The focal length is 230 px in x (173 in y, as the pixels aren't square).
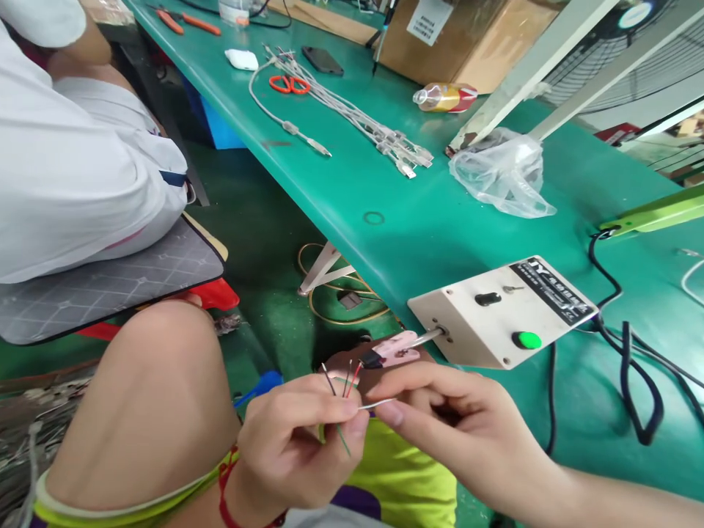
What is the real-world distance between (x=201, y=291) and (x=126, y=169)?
0.569m

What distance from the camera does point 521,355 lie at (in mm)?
193

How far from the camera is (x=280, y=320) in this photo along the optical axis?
944mm

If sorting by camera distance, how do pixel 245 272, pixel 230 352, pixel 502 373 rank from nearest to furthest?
pixel 502 373 < pixel 230 352 < pixel 245 272

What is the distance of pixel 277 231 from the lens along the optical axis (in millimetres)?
1140

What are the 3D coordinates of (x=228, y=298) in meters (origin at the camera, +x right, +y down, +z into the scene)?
(-0.503, 0.186, 0.892)

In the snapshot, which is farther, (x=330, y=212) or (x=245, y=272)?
(x=245, y=272)

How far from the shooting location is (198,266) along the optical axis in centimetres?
46.5

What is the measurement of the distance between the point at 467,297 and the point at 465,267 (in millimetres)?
131

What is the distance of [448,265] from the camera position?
318mm

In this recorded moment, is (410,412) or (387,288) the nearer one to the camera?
(410,412)

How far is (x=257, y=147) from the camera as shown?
0.335 m

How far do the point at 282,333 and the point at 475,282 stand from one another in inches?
34.45

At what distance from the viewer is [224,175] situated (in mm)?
1151

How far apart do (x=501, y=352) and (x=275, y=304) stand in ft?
3.047

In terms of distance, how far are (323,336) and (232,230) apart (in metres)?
0.812

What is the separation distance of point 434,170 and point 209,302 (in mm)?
880

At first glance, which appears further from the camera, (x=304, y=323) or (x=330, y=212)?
(x=304, y=323)

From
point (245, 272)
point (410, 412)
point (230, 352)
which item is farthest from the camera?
point (245, 272)

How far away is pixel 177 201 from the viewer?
423mm

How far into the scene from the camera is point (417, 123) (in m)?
0.616

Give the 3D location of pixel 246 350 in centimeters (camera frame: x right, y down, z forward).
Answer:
(-41.3, 44.9, 86.8)

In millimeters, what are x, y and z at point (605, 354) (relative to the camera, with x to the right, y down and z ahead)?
(320, 152, 319)
